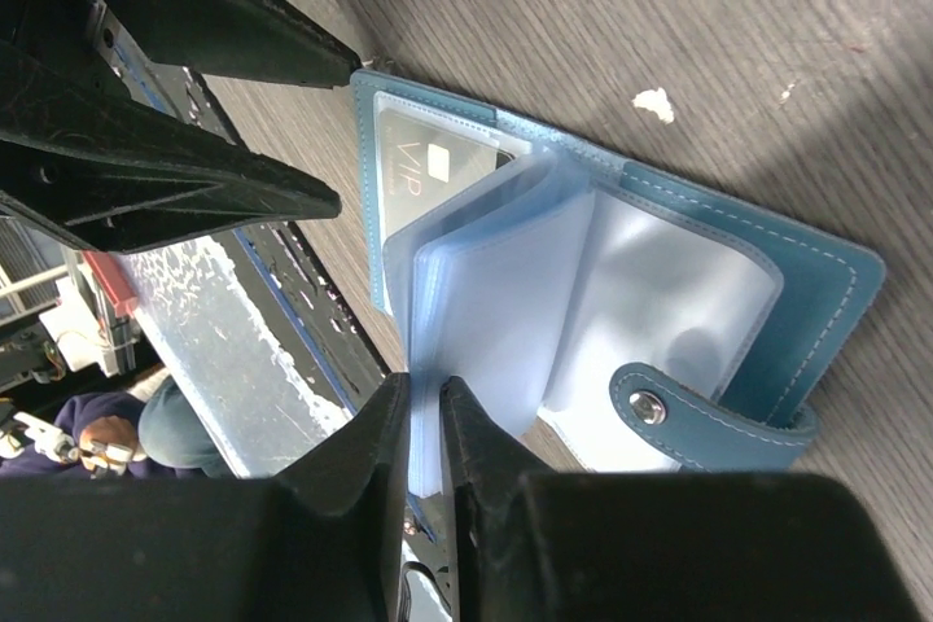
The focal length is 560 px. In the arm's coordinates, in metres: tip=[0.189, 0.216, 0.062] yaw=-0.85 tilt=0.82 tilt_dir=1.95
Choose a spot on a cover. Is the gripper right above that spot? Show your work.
Cover: at (824, 277)
Spot straight below the gripper: (548, 301)
Gap right in the image ≈ 0.069 m
Gap up in the image ≈ 0.042 m
Image right, in the arm's axes = (cos(yaw), sin(yaw)) = (cos(-0.85), sin(-0.85)) = (0.660, -0.751)
Image up, in the arm's axes = (-sin(yaw), cos(yaw)) = (0.751, 0.660)
Move = gap right * image right + gap up * image up = 0.069 * (0.660, -0.751) + 0.042 * (0.751, 0.660) = (0.077, -0.024) m
Target = tip + move = (0.189, 0.216) + (0.077, -0.024) = (0.266, 0.192) m
Length of the move = sqrt(0.077^2 + (-0.024)^2) = 0.081 m
Lined up (within 0.02 m)? 0.081 >= 0.02, so no
